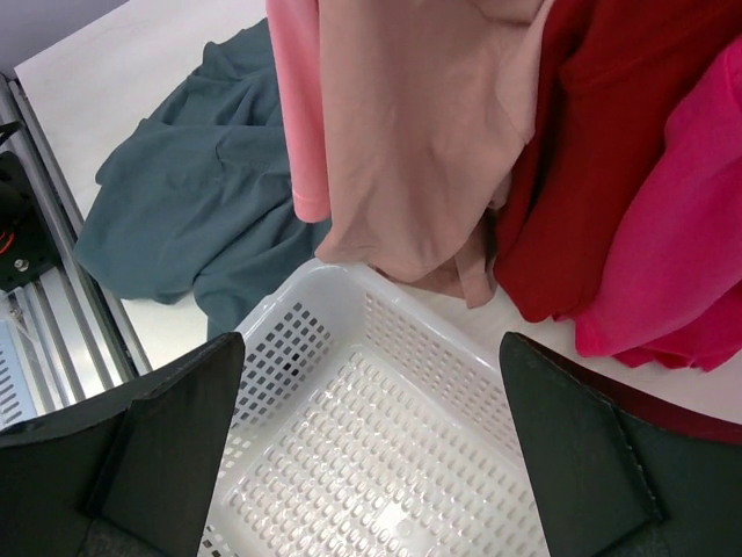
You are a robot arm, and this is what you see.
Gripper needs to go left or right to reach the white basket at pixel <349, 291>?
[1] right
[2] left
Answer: [2] left
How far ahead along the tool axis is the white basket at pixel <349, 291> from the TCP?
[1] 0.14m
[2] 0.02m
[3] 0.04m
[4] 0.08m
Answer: [1] 0.14m
